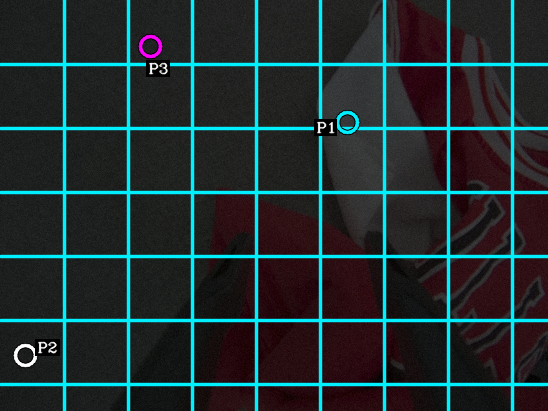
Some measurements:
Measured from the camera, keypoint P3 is 15 centimeters away.
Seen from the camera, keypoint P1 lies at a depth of 14 centimeters.
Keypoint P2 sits 12 centimeters from the camera.
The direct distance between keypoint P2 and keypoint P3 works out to 16 centimeters.
